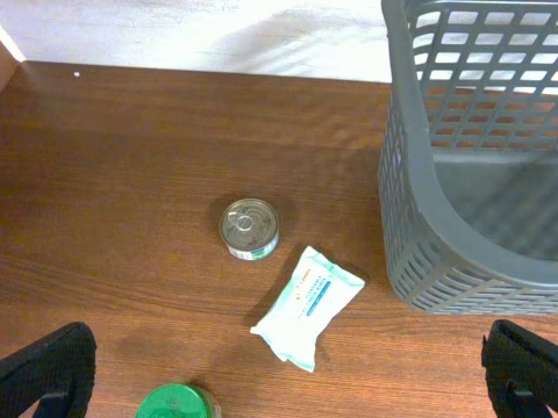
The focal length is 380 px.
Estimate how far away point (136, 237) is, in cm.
50.8
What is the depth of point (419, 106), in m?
0.255
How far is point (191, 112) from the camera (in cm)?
61.4
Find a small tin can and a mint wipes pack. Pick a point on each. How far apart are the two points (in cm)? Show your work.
Small tin can: pixel (249, 222), depth ≈ 48.5 cm
Mint wipes pack: pixel (321, 289), depth ≈ 44.9 cm
Offset in the image plane ≈ 12.0 cm
Depth offset = 48.5 − 44.9 = 3.6 cm
Straight-line distance = √(offset in the image plane² + depth offset²) = √(12.0² + 3.6²) = 12.5 cm
